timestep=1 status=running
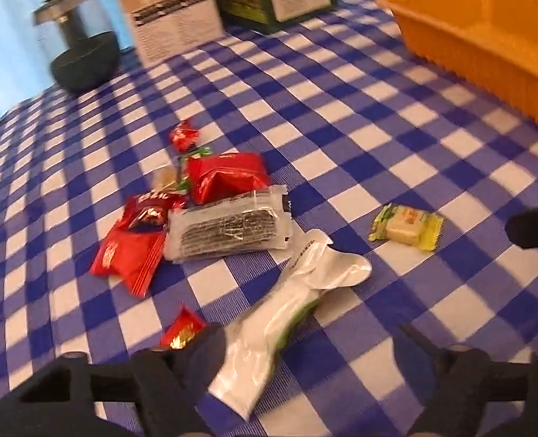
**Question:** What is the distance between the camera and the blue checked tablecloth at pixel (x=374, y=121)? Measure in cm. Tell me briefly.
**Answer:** Estimated at 33.0 cm.

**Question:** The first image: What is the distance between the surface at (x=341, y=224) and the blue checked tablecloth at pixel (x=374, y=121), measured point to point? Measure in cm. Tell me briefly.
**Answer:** Around 12.1 cm, point to point.

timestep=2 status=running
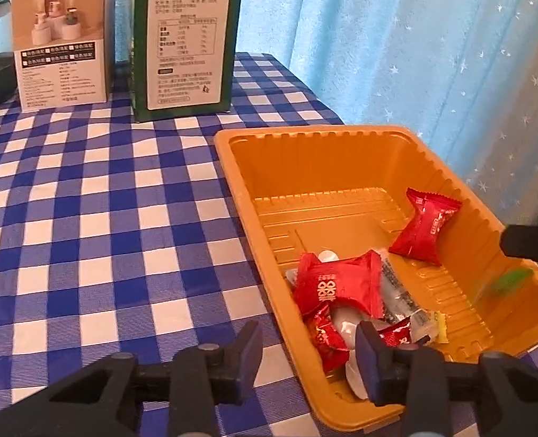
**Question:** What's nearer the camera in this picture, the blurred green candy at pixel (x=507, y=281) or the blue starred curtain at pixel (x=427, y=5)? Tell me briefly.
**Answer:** The blurred green candy, by the look of it.

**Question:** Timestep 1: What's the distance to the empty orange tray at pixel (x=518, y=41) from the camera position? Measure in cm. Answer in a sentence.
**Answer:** It's about 39.5 cm away.

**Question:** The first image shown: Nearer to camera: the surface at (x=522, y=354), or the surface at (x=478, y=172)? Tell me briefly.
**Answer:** The surface at (x=522, y=354), by the look of it.

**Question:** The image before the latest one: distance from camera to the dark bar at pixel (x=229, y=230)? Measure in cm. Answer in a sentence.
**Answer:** I'd estimate 25.7 cm.

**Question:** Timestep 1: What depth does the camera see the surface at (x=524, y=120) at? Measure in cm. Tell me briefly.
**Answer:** Approximately 29.2 cm.

